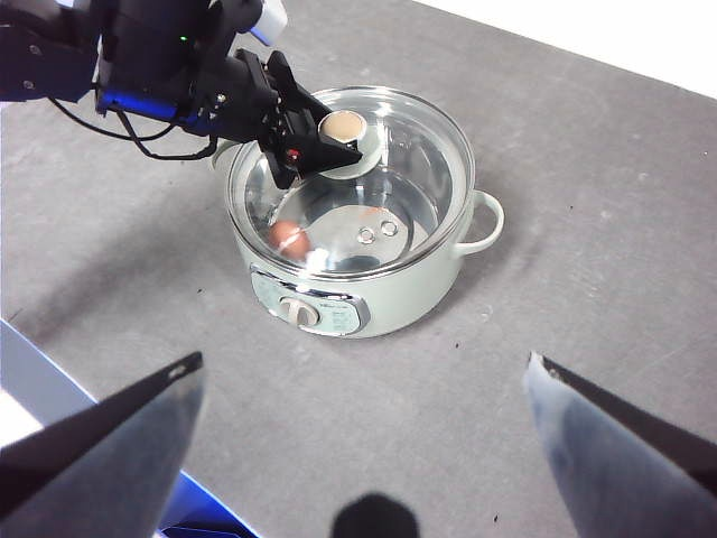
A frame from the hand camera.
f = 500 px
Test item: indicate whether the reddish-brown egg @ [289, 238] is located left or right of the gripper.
Pretty sure it's left.
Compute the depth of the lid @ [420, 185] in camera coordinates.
About 0.56 meters.
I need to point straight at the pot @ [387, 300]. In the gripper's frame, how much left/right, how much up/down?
To line the gripper up with the pot @ [387, 300] in its own frame, it should move 0.02 meters to the right and 0.12 meters down.
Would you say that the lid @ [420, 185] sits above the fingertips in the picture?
Yes.
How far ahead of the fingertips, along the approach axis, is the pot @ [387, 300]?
About 0.31 meters.
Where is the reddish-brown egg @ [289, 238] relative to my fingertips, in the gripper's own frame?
Go 0.08 meters to the left, 0.10 meters down and 0.41 meters forward.
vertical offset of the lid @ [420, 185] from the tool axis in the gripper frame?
The TCP, moving up or down in the gripper's frame to center on the lid @ [420, 185], needs to go 0.04 meters down.
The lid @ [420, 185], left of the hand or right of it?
Hmm, right.
